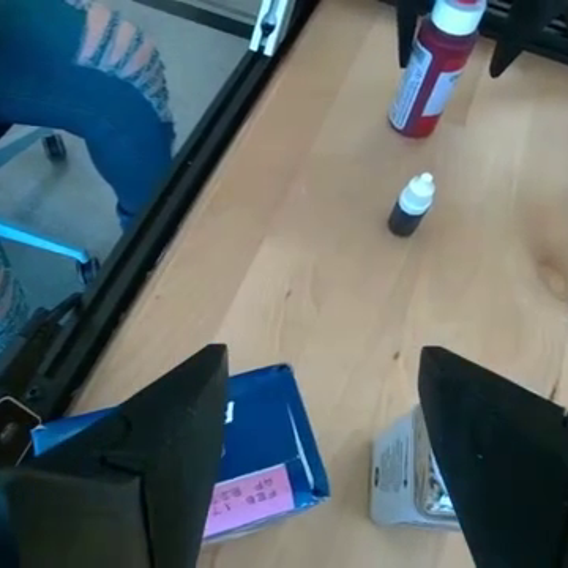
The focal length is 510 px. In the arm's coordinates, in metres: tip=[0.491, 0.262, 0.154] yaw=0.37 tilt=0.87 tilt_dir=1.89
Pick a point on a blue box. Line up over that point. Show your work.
Blue box: at (272, 486)
Going straight down, the gripper lands at: (311, 415)
Offset right in the picture: about -0.010 m
Offset up in the picture: about -0.018 m
Picture right, in the arm's axes = (cos(yaw), sin(yaw)) = (cos(0.37), sin(0.37)) = (0.932, 0.362)
Picture up, in the arm's axes = (-sin(yaw), cos(yaw)) = (-0.362, 0.932)
Move = offset right * picture right + offset up * picture up = -0.010 * (0.932, 0.362) + (-0.018) * (-0.362, 0.932) = (-0.003, -0.020) m
Goal = tip + move = (0.491, 0.262) + (-0.003, -0.020) = (0.488, 0.242) m
Distance to move = sqrt((-0.003)^2 + (-0.020)^2) = 0.02022 m
Lined up already (within 0.02 m)? 0.02022 >= 0.02, so no
